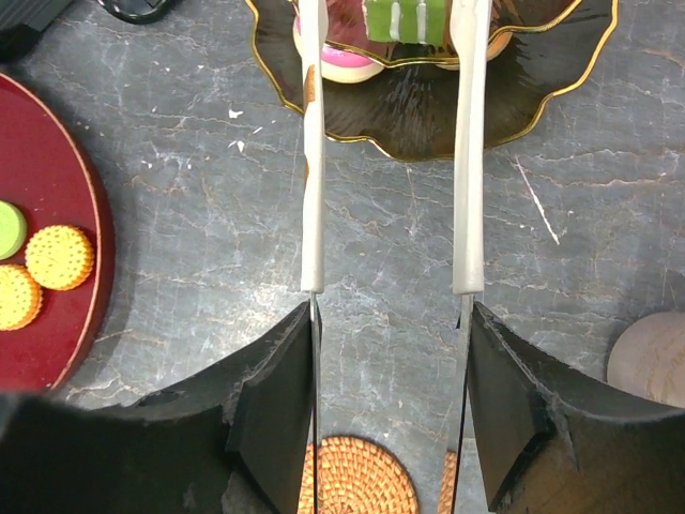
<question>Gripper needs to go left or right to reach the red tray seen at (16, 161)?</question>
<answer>Left, no doubt.</answer>
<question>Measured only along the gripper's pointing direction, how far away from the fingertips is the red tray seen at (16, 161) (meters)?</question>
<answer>Approximately 0.20 m.</answer>
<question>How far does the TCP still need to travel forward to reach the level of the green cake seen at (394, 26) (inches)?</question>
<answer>Estimated 5 in.</answer>
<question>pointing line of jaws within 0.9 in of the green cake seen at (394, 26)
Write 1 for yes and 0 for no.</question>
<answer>0</answer>
